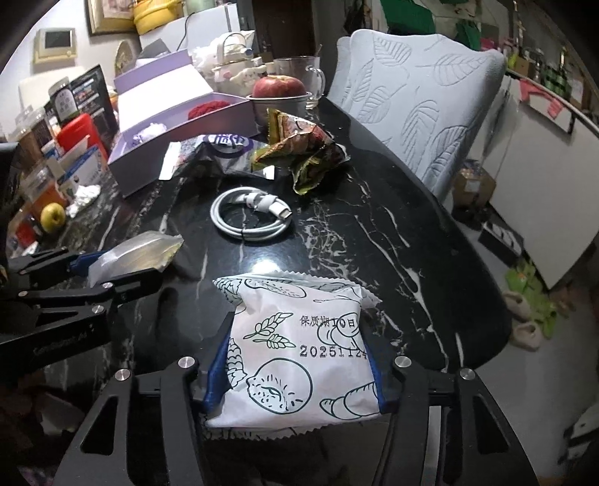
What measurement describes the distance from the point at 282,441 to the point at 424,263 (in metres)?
0.15

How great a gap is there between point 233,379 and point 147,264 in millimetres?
107

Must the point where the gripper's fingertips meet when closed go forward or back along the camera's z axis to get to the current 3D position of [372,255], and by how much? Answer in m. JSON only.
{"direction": "forward", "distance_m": 0.027}

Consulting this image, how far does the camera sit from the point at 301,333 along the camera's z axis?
8.8 centimetres

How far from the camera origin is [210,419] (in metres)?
0.06

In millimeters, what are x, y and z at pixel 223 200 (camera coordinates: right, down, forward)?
(-64, -49, 194)

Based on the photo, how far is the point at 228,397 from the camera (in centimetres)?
7.1

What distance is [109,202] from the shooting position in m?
0.26

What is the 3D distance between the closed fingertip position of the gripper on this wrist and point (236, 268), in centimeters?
5.9

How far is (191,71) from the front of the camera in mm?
413

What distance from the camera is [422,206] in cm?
18.4

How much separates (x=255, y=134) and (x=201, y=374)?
33.0 cm

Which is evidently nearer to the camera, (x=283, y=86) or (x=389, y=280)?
(x=389, y=280)

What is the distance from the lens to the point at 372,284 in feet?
0.47

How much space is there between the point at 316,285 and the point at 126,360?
0.466 ft

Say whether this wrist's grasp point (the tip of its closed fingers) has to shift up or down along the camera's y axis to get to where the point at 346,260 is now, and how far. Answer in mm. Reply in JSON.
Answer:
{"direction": "up", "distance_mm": 33}

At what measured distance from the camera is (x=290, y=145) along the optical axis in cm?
17.7

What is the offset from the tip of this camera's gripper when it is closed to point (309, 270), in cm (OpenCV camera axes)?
(0.9, -2.6, 2.4)

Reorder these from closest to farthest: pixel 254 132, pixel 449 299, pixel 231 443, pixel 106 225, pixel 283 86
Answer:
pixel 231 443, pixel 449 299, pixel 106 225, pixel 283 86, pixel 254 132

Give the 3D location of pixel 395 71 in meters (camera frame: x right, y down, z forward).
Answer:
(0.216, -0.395, 0.343)

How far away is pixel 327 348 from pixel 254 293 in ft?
0.14

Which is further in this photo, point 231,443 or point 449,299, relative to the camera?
point 449,299

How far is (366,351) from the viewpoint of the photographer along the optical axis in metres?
0.09

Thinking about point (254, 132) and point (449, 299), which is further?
point (254, 132)

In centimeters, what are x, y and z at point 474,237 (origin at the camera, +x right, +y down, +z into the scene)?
(106.1, -10.4, 105.4)

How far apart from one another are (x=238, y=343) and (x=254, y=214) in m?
0.13

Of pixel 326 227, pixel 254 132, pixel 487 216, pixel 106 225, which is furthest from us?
pixel 487 216
